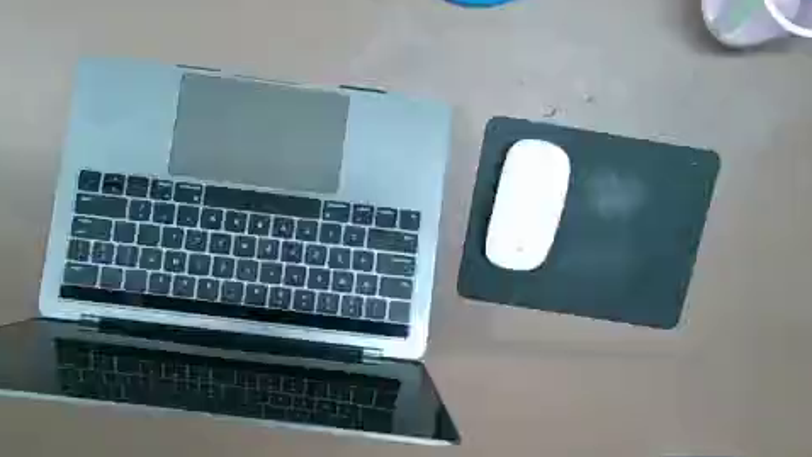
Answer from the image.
If a scanner swept across the photo starting from its right edge, which would it reach first, the laptop or the white mouse?
Options: the laptop | the white mouse
the white mouse
Before grasping, the arm should get the white mouse into the image centre. Should the camera yaw left or right?
Options: right | left
right
From which side should air be blown at the laptop to move it toward the photo's middle, left or right?
Options: right | left
left
